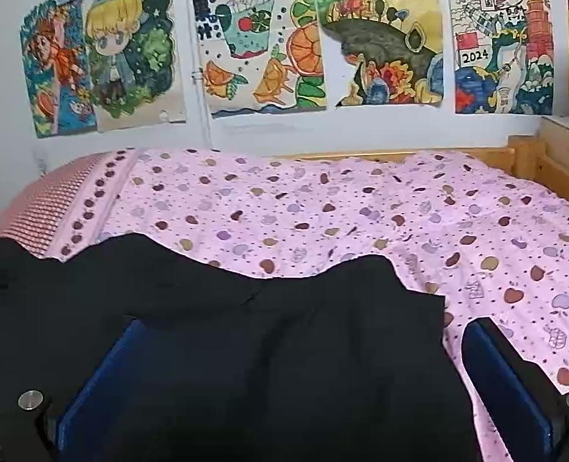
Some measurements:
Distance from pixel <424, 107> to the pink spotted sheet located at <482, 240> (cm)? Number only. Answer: 45
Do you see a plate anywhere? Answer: No.
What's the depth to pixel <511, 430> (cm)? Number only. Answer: 7
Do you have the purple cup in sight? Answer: No.
